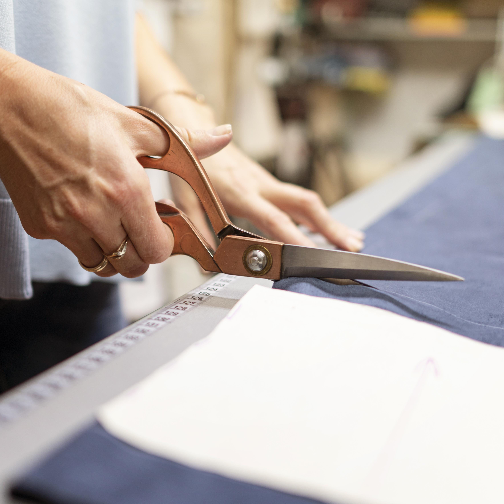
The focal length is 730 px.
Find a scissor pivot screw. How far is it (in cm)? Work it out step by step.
Position in the image: (257, 260)
Endpoints: (251, 245), (263, 274)
Size in pixels = √((263 - 251)² + (274 - 245)²) = 31 px
Actual size ≈ 2.0 cm
Distance = focal length × actual size / size in pixels = 730 × 2.0 / 31 = 47.1 cm
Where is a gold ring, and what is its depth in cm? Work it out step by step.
Position in the image: (95, 267)
Endpoints: (81, 267), (108, 263)
Size in pixels = √((108 - 81)² + (267 - 263)²) = 27 px
Actual size ≈ 1.8 cm
Distance = focal length × actual size / size in pixels = 730 × 1.8 / 27 = 48.7 cm
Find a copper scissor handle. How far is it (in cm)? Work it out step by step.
Position in the image: (211, 207)
Endpoints: (133, 107), (246, 275)
Size in pixels = √((246 - 133)² + (275 - 107)²) = 202 px
Actual size ≈ 13.2 cm
Distance = focal length × actual size / size in pixels = 730 × 13.2 / 202 = 47.7 cm
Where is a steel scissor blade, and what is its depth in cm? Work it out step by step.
Position in the image: (354, 267)
Endpoints: (283, 259), (462, 279)
Size in pixels = √((462 - 283)² + (279 - 259)²) = 180 px
Actual size ≈ 11.3 cm
Distance = focal length × actual size / size in pixels = 730 × 11.3 / 180 = 45.8 cm
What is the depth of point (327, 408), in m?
0.360
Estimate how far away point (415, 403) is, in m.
0.370
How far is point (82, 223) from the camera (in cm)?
44.5
